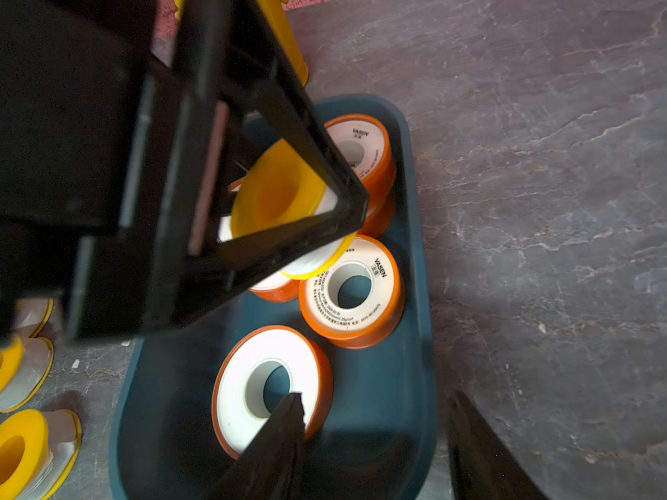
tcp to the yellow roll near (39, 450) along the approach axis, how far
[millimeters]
51
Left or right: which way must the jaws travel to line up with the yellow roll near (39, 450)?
left
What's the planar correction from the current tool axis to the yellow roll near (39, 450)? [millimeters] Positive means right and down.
[-225, 113]
